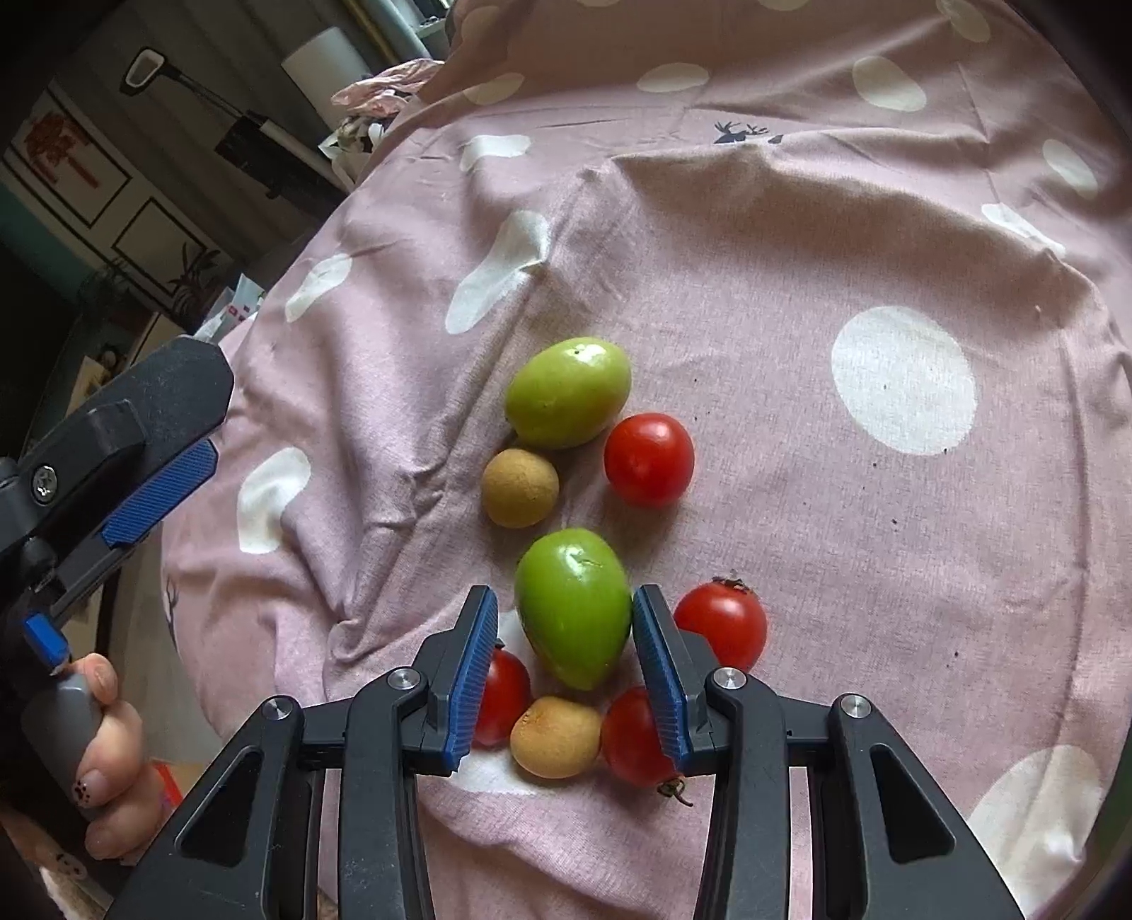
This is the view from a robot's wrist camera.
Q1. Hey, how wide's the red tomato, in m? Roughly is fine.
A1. The real width of the red tomato is roughly 0.03 m.

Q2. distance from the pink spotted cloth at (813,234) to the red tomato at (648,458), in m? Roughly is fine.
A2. Measured point to point, the pink spotted cloth and the red tomato are 0.14 m apart.

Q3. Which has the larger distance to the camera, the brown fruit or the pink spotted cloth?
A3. Of the brown fruit and the pink spotted cloth, the one farther from the camera is the pink spotted cloth.

